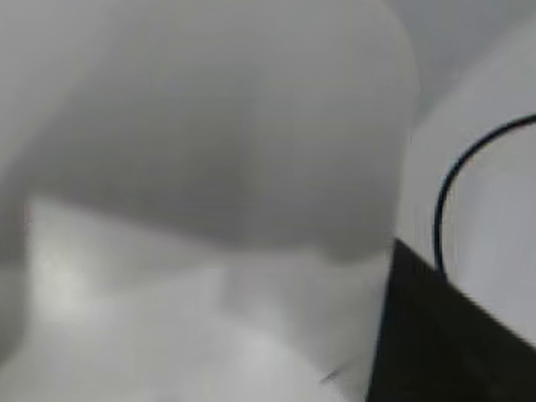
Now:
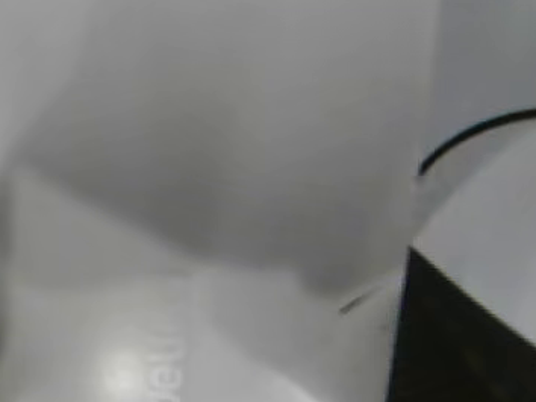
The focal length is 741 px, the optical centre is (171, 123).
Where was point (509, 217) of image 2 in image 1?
[533, 209]
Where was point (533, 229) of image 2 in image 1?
out of view
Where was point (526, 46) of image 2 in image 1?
out of view
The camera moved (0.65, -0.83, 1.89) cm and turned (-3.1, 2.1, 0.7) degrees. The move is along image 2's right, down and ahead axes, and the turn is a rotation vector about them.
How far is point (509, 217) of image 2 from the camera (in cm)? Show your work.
Same point in image 1: (533, 209)
Lens distortion: small
Without the rotation = (533, 209) rotated by (3.1, -2.1, -0.7) degrees = (499, 163)
Parallax in y = 163 − 217 = -54 px
Pixels from centre = 163 − 123 = 40 px
Depth = (focal length × move down − pixels from centre × move ahead) ÷ parallax = (741 × (-0.83) − 40 × 1.89) ÷ (-54) = (-615.03 − 75.6) ÷ (-54) = -690.63 ÷ (-54) = 12.8 cm
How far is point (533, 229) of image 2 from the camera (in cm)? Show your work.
Same point in image 1: out of view, so can't triangulate
Estimated depth ≈ 12.9 cm
